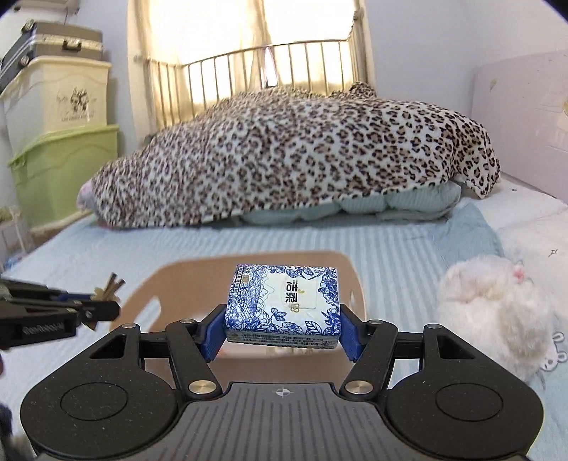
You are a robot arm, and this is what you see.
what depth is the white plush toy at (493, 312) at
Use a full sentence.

The estimated depth of the white plush toy at (493, 312) from the camera is 23.2 centimetres.

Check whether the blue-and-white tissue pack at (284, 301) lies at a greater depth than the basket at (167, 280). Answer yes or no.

no

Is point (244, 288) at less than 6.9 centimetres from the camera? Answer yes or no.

no

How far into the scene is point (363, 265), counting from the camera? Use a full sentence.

Relative to the camera, point (363, 265) sits at a depth of 53.7 centimetres.

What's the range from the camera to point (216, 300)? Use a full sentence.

Seen from the camera, point (216, 300) lies at a depth of 43.1 centimetres.

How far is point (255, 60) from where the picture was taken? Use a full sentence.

Seen from the camera, point (255, 60) lies at a depth of 164.7 centimetres.

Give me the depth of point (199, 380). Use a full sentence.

Point (199, 380) sits 6.0 centimetres from the camera.

